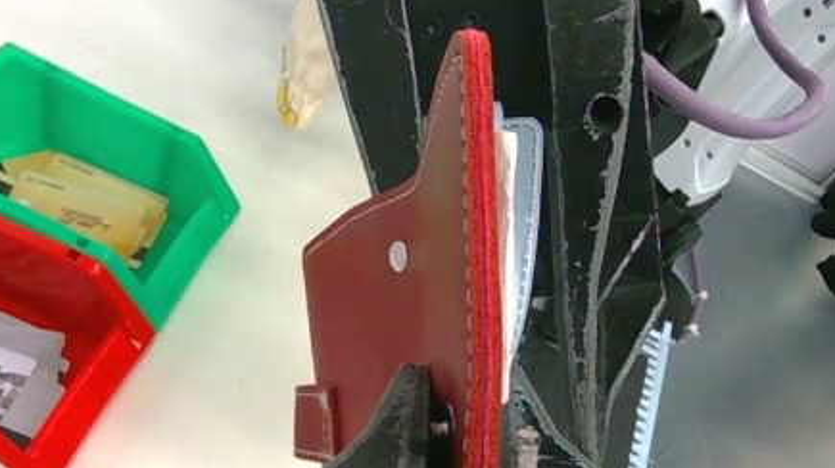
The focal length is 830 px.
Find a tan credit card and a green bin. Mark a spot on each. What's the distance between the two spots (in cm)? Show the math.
Tan credit card: pixel (91, 204), depth: about 57.2 cm
Green bin: pixel (22, 108), depth: about 56.0 cm
Gap in the image plane: about 7.7 cm
Depth gap = 57.2 - 56.0 = 1.2 cm
Total distance = sqrt(gap in the image plane^2 + depth gap^2) = sqrt(7.7^2 + 1.2^2) = 7.8 cm
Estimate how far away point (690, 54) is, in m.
0.339
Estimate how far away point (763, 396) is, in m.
0.741
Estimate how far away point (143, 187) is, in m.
0.595
